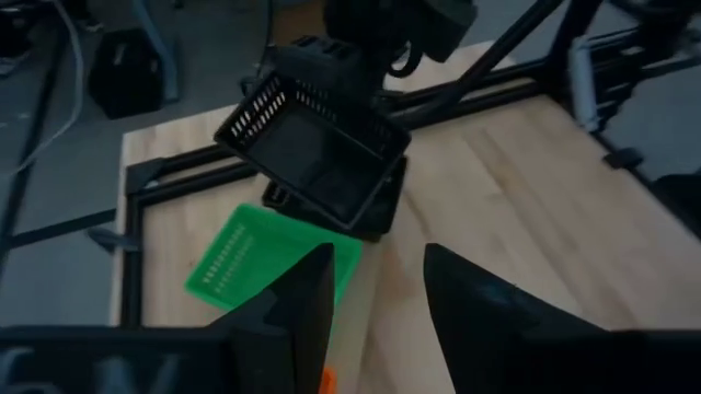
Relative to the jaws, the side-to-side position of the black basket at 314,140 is 4.8 centimetres left.
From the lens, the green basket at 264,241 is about 43.2 centimetres away.
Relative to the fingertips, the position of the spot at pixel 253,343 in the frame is lower.
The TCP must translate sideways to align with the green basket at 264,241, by 11.9 centimetres left.
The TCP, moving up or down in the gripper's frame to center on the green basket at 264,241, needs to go 13.8 centimetres down.
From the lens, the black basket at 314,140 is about 34.6 centimetres away.
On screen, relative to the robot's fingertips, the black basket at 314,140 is higher.
